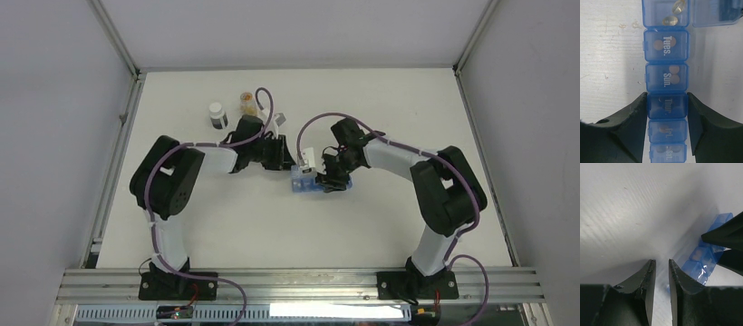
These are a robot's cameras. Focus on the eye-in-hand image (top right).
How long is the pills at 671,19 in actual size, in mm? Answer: 13 millimeters
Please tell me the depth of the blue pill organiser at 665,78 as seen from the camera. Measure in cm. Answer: 12.4 centimeters
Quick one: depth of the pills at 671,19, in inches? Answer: 4.5 inches
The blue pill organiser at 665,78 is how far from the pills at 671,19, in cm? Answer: 5.0 centimeters
